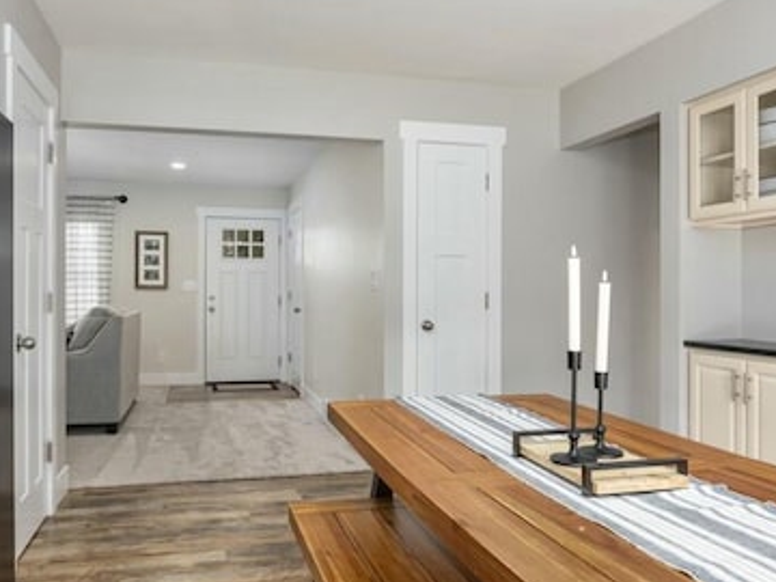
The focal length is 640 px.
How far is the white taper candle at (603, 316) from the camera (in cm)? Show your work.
Endpoints: (605, 270), (600, 373)
True size ≈ 19.8 cm
Size in pixels = √((605 − 600)² + (373 − 270)²) = 103 px
Distance from the camera = focal length × true size ÷ size in pixels = 640 × 19.8 ÷ 103 = 123.0 cm
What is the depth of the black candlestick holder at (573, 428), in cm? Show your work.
Endpoints: (568, 350), (565, 466)
True size ≈ 23.8 cm
Size in pixels = √((568 − 565)² + (466 − 350)²) = 116 px
Distance from the camera = focal length × true size ÷ size in pixels = 640 × 23.8 ÷ 116 = 131.3 cm
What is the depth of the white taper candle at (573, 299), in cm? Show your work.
Endpoints: (573, 244), (574, 353)
True size ≈ 21.9 cm
Size in pixels = √((574 − 573)² + (353 − 244)²) = 109 px
Distance from the camera = focal length × true size ÷ size in pixels = 640 × 21.9 ÷ 109 = 128.6 cm
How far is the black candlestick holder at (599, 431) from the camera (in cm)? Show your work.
Endpoints: (597, 371), (613, 459)
True size ≈ 18.2 cm
Size in pixels = √((613 − 597)² + (459 − 371)²) = 89 px
Distance from the camera = focal length × true size ÷ size in pixels = 640 × 18.2 ÷ 89 = 130.9 cm
